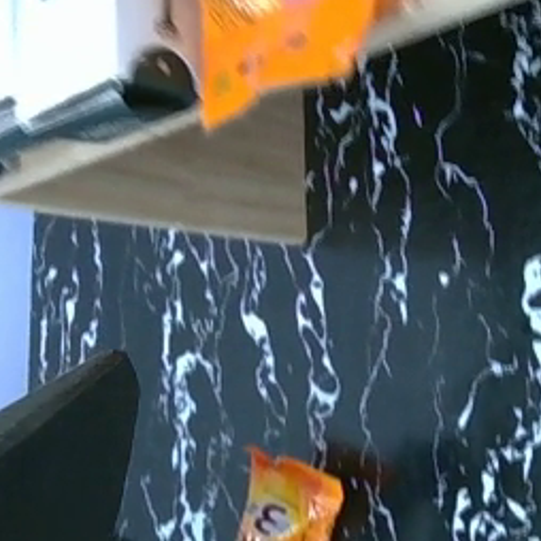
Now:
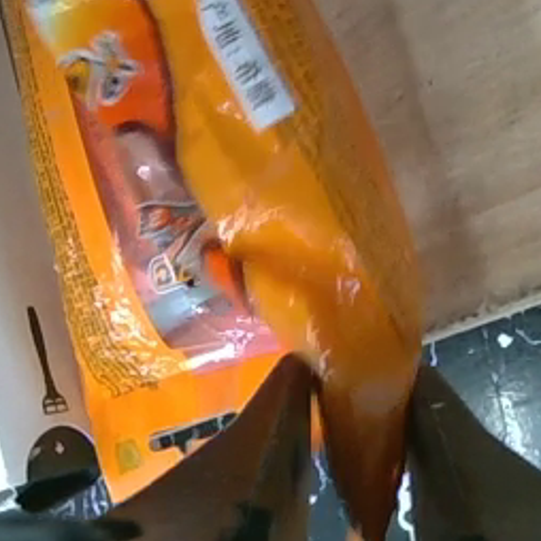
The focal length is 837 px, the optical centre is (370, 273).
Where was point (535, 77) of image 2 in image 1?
out of view
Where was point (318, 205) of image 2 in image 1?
out of view
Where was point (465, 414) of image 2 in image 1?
on the gripper
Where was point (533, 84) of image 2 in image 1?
out of view
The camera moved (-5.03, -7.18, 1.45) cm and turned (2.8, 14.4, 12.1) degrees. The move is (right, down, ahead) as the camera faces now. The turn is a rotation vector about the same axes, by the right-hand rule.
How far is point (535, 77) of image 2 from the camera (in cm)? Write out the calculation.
In image 1: out of view, so can't triangulate
Estimated depth ≈ 16.5 cm
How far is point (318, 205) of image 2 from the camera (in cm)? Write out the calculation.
In image 1: out of view, so can't triangulate
Estimated depth ≈ 12.9 cm
